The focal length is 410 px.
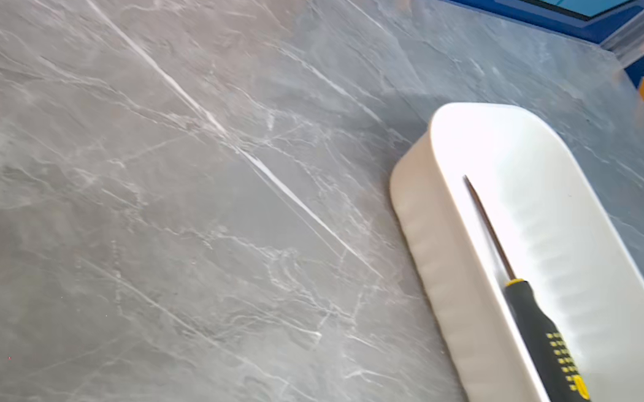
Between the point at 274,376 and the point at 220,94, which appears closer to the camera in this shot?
the point at 274,376

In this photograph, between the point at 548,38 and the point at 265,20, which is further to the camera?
the point at 548,38

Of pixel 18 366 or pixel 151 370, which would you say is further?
pixel 151 370

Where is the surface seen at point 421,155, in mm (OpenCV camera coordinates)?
(68, -30, 311)

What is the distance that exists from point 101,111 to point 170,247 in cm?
9.8

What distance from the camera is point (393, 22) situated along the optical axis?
0.478 m

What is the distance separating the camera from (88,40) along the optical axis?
0.902 feet

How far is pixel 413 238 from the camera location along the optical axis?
1.062ft

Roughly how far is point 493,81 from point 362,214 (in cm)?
29.8

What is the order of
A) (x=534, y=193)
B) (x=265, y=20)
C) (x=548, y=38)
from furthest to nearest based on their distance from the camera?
(x=548, y=38) > (x=534, y=193) > (x=265, y=20)

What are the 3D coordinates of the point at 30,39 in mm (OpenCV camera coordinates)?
(-194, -100, 252)

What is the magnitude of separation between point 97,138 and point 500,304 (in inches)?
10.47

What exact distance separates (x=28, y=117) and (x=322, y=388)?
0.775 ft

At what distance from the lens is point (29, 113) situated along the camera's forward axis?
231mm

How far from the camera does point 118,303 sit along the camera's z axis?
21.1 cm

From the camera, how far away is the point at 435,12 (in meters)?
0.538

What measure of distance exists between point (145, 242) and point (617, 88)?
743mm

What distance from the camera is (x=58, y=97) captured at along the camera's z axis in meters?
0.245

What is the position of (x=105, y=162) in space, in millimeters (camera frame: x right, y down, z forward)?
(-136, -22, 242)

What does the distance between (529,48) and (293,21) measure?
382 mm

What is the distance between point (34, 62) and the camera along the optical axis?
247mm

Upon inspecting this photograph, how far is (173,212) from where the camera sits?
0.822 ft

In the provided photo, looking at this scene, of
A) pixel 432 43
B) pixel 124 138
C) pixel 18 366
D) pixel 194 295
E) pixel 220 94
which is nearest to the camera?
pixel 18 366
